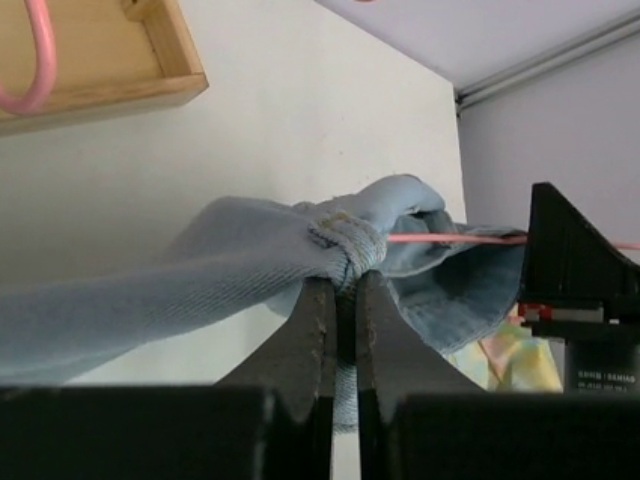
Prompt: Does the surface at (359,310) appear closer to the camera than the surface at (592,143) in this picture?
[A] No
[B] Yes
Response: [B]

